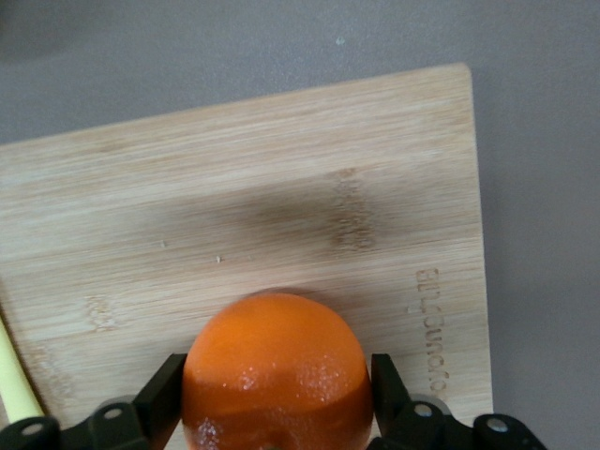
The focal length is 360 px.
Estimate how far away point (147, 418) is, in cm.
11.6
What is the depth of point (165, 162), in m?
0.15
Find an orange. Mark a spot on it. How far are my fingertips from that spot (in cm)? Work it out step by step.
Where the fingertips would meet: at (280, 366), depth: about 16.4 cm
Orange: at (276, 375), depth: about 12.0 cm
Forward = object depth - fingertip depth = 12.0 - 16.4 = -4.4 cm
Right of the fingertips: about 0.1 cm
Down from the fingertips: about -1.4 cm
Straight-line distance = sqrt(forward^2 + right^2 + down^2) = sqrt((-4.4)^2 + 0.1^2 + (-1.4)^2) = 4.6 cm
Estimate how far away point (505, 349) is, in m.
0.18
